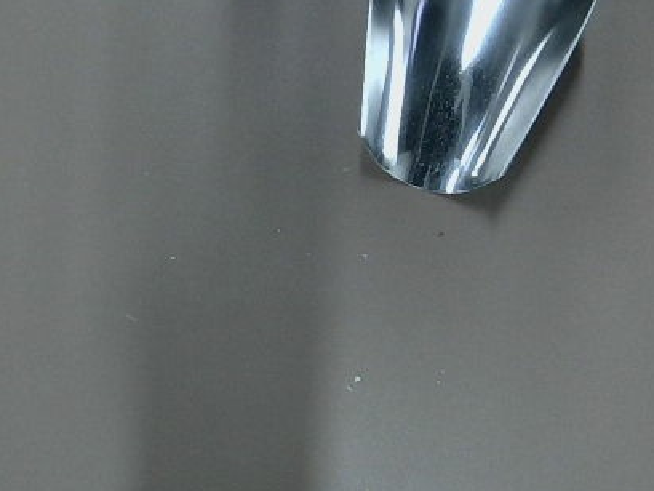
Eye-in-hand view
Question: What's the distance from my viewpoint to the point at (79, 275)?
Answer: 36.9 cm

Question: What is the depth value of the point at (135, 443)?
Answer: 36.3 cm

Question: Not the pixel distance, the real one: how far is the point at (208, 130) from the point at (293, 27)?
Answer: 6.5 cm

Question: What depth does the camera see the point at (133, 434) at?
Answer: 36.3 cm

